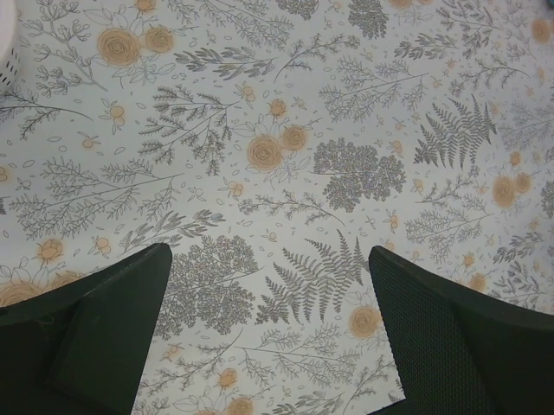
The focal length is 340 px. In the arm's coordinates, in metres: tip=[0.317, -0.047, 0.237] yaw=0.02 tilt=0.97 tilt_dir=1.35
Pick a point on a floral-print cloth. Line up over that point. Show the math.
Floral-print cloth: at (273, 138)
Spot straight below the gripper: (201, 238)
Error right in the image ≈ 0.079 m
Error up in the image ≈ 0.112 m
Image right, in the arm's axes = (cos(yaw), sin(yaw)) = (cos(0.02), sin(0.02)) = (1.000, 0.020)
Image up, in the arm's axes = (-sin(yaw), cos(yaw)) = (-0.020, 1.000)
Move = error right * image right + error up * image up = 0.079 * (1.000, 0.020) + 0.112 * (-0.020, 1.000) = (0.077, 0.114) m
New position = tip + move = (0.317, -0.047) + (0.077, 0.114) = (0.394, 0.067) m
Length of the move = sqrt(0.077^2 + 0.114^2) = 0.138 m
Lined up before moving (within 0.02 m)? 0.138 >= 0.02, so no
